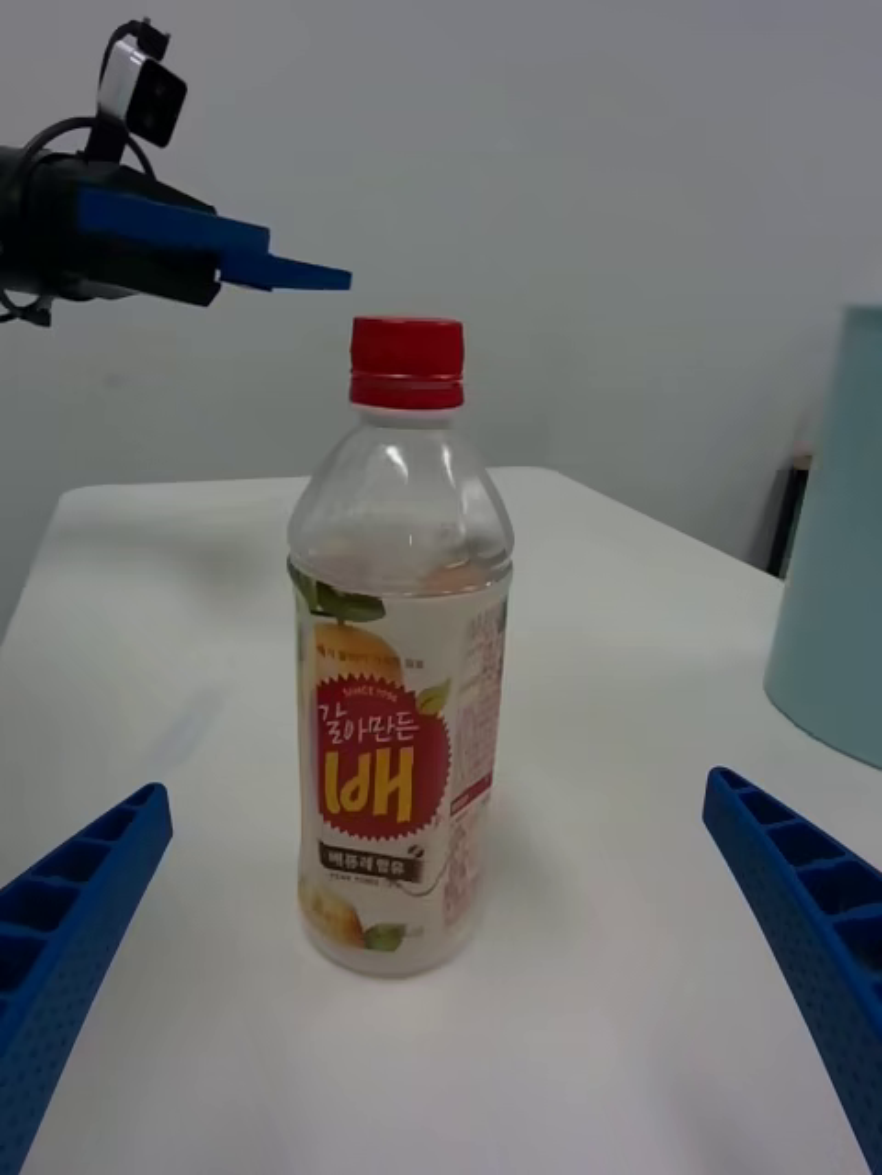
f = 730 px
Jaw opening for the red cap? My estimate is 3 centimeters.
